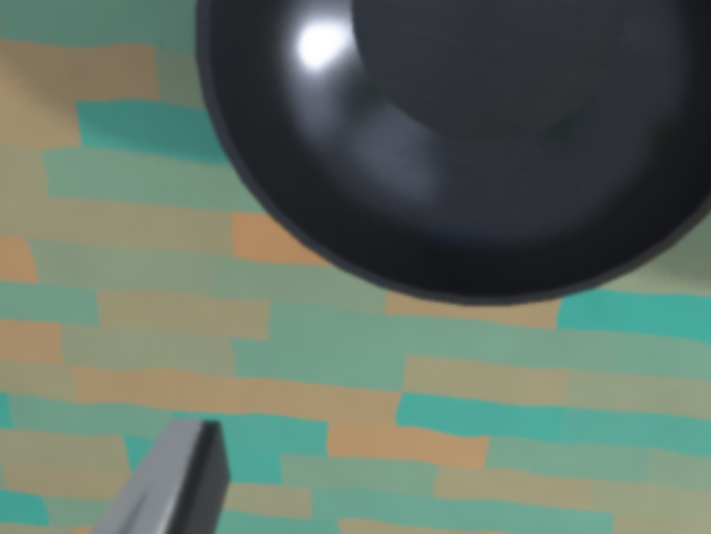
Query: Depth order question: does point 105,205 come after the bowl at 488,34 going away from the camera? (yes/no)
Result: yes
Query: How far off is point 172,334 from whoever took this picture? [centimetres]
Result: Close to 30.5 centimetres.
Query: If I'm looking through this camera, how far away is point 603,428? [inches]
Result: That's 12.1 inches.
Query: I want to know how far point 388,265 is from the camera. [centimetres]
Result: 23.7 centimetres, roughly.
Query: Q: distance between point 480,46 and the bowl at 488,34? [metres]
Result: It's about 0.004 metres.
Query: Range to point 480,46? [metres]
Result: It's roughly 0.231 metres from the lens.
